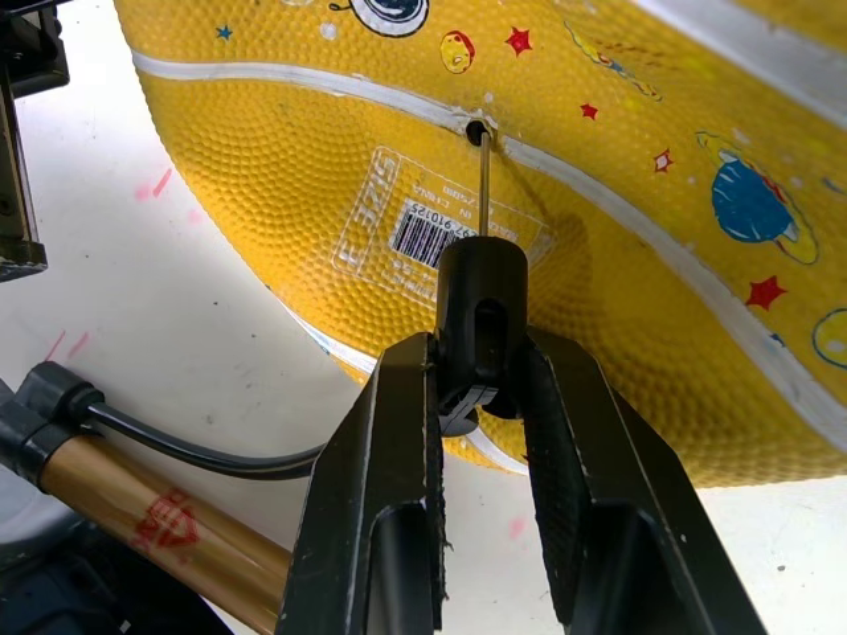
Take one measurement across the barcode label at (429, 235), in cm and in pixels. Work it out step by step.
True size ~ 1.3 cm
Endpoints: (417, 261), (440, 215)
Apparent size = sqrt((440 - 417)**2 + (261 - 215)**2) = 51 px
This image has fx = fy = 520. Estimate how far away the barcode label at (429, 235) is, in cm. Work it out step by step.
Distance = focal length * true size / apparent size = 520 * 1.3 / 51 = 13.3 cm
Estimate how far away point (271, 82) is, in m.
0.122
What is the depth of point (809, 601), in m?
0.180
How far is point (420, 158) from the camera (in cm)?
12.6
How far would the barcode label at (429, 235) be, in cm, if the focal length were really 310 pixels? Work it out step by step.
Distance = focal length * true size / apparent size = 310 * 1.3 / 51 = 7.9 cm
